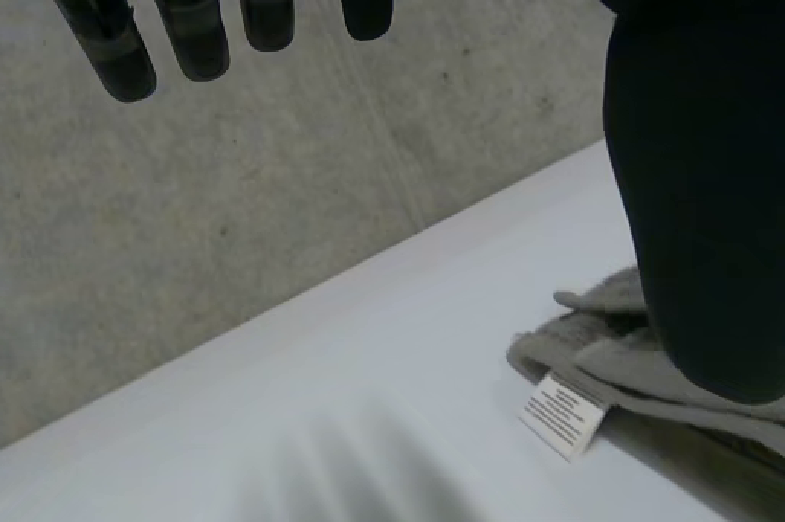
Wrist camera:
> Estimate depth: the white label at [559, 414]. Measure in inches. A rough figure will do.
10
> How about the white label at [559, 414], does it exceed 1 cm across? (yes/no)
yes
